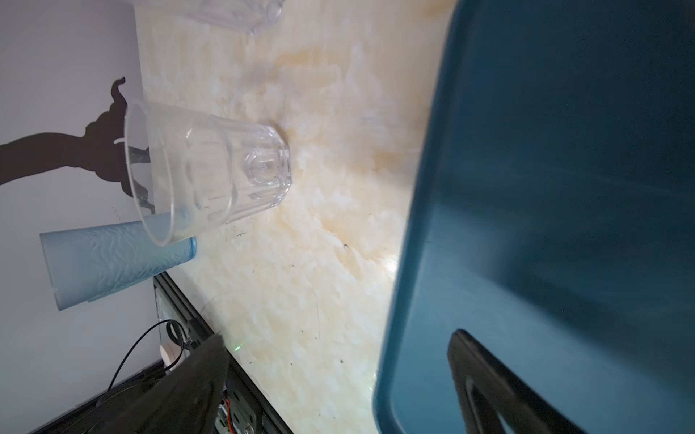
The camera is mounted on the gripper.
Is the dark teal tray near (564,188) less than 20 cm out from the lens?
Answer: yes
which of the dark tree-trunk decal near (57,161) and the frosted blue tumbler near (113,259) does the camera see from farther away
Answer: the dark tree-trunk decal
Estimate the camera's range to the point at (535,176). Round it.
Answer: 10 cm
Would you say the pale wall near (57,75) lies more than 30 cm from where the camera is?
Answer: yes
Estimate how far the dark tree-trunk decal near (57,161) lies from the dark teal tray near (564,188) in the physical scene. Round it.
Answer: 62 cm
